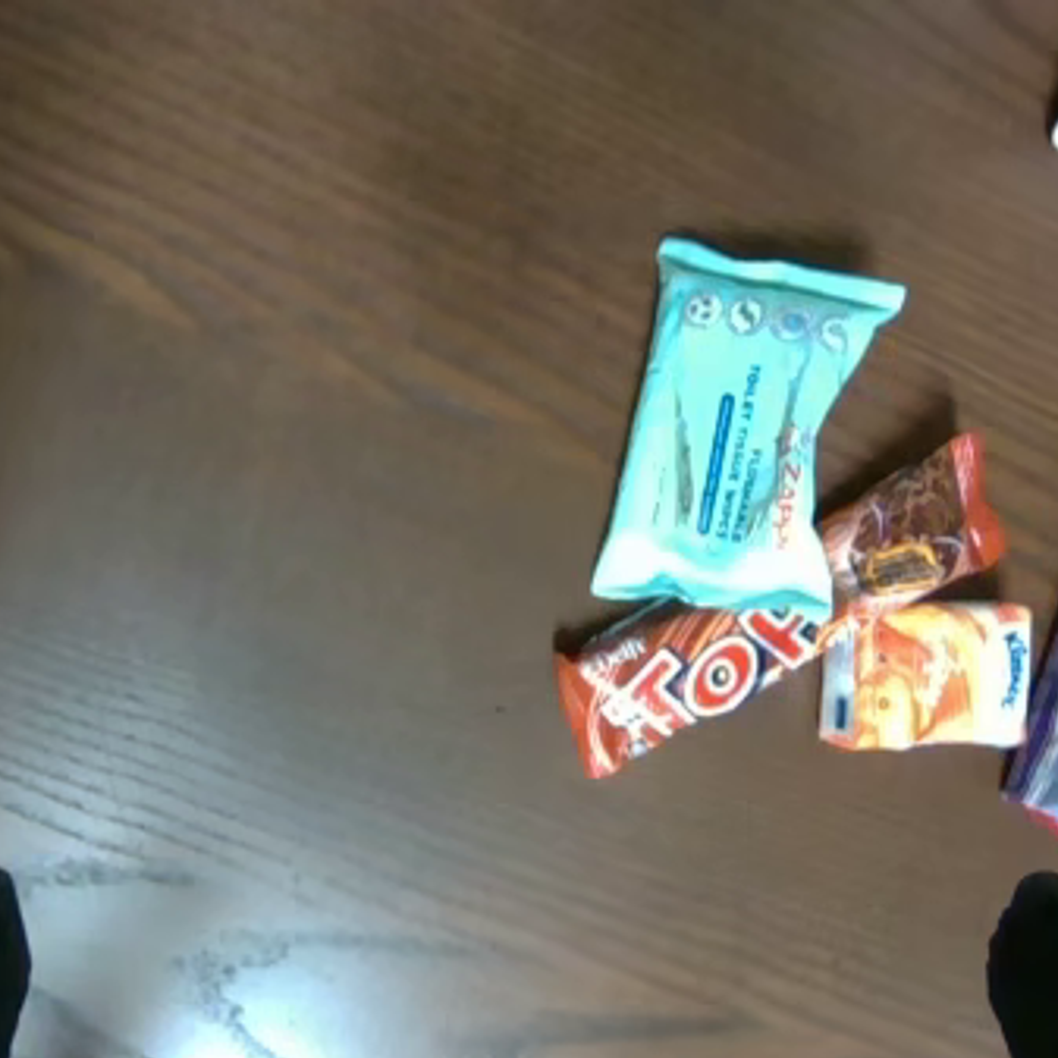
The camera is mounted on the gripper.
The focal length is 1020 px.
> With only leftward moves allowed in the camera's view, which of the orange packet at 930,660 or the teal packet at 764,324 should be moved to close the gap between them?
the orange packet
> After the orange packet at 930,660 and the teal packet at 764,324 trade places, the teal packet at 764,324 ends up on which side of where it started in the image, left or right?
right
